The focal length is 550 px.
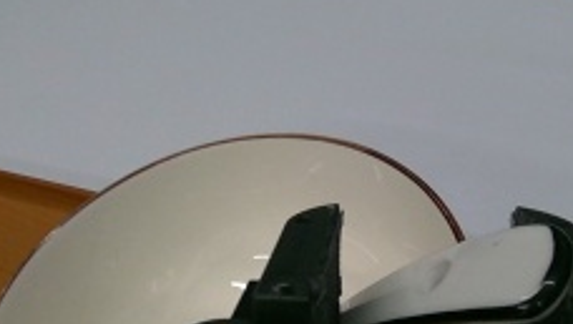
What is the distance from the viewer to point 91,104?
343mm

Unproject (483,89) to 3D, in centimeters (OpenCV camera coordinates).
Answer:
(10.3, -3.8, 27.7)

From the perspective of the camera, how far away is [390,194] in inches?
5.81

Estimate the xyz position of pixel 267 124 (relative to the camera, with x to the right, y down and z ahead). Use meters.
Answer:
(-0.008, -0.019, 0.293)

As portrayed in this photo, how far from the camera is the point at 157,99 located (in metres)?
0.333

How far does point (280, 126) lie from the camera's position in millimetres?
289

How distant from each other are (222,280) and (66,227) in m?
0.046

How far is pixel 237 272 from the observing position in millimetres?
171

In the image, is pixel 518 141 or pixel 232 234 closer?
pixel 232 234

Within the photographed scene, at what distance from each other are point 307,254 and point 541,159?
189 mm

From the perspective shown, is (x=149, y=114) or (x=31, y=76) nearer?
(x=149, y=114)

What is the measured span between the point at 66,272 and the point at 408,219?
0.092 m

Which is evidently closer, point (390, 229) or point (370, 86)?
point (390, 229)

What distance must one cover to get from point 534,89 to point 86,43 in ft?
0.963

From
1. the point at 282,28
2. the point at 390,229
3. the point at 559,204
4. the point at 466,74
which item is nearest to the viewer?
the point at 390,229

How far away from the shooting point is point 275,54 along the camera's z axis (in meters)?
0.342

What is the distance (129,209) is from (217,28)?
0.781ft

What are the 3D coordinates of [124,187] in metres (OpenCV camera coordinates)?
(-0.046, 0.008, 0.167)

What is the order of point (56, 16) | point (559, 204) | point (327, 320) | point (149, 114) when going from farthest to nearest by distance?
point (56, 16) → point (149, 114) → point (559, 204) → point (327, 320)

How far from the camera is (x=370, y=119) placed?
0.912ft

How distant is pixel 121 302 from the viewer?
0.159m

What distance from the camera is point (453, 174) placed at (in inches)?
9.34
